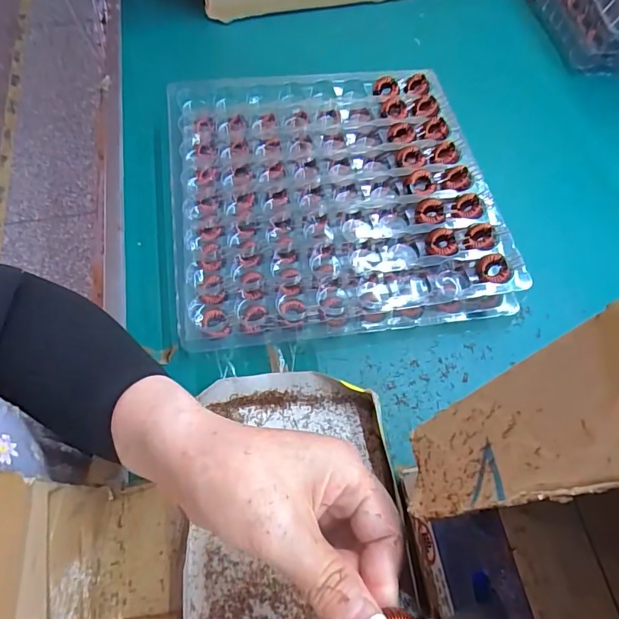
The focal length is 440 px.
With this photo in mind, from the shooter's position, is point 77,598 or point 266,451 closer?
point 266,451

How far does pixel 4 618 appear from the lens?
193 mm

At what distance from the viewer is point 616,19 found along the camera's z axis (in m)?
0.51

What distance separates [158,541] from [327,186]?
327 millimetres

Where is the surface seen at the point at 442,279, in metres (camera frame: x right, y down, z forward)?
(0.114, -0.026, 0.372)

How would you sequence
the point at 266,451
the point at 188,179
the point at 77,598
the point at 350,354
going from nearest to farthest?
the point at 266,451, the point at 77,598, the point at 350,354, the point at 188,179

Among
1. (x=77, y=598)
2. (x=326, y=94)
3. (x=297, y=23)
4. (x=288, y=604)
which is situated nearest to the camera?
(x=77, y=598)

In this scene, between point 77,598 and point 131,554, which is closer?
point 77,598

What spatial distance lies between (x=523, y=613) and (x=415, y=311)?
251 mm

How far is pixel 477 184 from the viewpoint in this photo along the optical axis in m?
0.40

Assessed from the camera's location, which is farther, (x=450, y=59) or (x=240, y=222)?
(x=450, y=59)

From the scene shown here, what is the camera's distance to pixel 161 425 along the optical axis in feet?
0.73

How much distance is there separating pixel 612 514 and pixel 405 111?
407mm

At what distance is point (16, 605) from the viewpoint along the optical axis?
0.664 ft

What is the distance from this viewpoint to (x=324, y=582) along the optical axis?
0.576ft

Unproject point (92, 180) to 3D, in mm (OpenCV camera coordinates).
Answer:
(-697, -416, 1418)

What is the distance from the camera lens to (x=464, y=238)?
375 mm

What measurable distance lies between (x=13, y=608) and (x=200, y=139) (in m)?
0.40

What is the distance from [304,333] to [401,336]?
0.09 meters

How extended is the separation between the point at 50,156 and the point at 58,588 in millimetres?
1510

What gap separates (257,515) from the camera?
18.0 cm

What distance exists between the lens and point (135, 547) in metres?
0.30

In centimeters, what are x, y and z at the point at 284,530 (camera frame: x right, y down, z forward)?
(-1.0, 9.1, 17.8)
